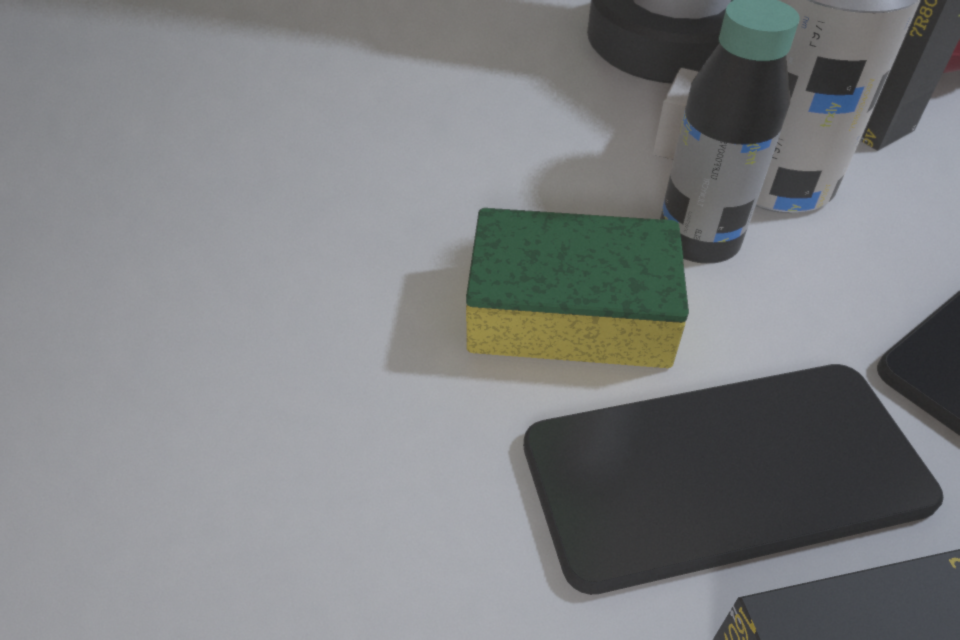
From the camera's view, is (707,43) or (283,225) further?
(707,43)

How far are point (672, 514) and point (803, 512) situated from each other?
0.166 ft

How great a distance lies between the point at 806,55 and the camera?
370 mm

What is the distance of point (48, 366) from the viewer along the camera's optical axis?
36.2 cm

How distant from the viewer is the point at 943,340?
0.37m

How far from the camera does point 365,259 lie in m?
0.41

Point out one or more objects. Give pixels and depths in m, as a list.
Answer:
- bottle (731, 130): 0.352 m
- phone (722, 476): 0.317 m

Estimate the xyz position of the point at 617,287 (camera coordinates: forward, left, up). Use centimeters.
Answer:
(34.5, -6.0, 1.4)

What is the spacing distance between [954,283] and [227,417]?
35.8 cm

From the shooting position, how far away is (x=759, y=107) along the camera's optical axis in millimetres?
344

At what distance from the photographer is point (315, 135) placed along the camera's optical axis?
483 millimetres

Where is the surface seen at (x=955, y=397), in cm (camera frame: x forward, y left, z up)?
(34.4, -20.5, -3.3)

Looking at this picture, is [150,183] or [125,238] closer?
[125,238]

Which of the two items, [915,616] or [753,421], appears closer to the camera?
[915,616]

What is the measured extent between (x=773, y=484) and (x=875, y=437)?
5.3 cm

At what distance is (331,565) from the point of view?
29.9 cm

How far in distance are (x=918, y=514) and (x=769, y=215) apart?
0.18m

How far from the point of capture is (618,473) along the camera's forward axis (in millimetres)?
318
